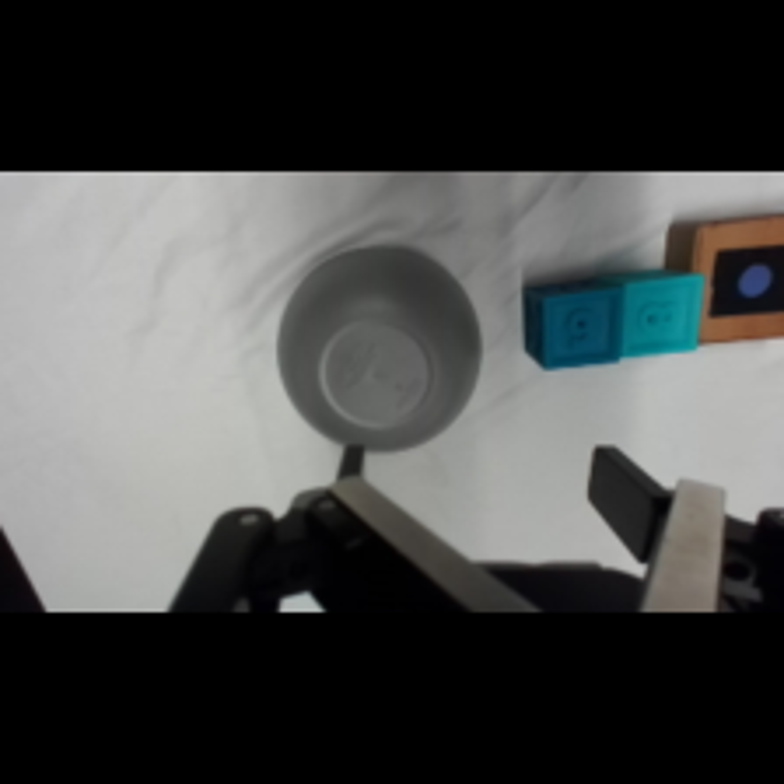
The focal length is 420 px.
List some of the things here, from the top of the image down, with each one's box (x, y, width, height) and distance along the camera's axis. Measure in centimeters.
- orange wooden block: [665, 217, 119, 126], 31.0 cm
- gray bowl: [276, 248, 207, 204], 30.3 cm
- teal block: [598, 270, 106, 87], 31.0 cm
- teal block: [525, 280, 98, 91], 31.3 cm

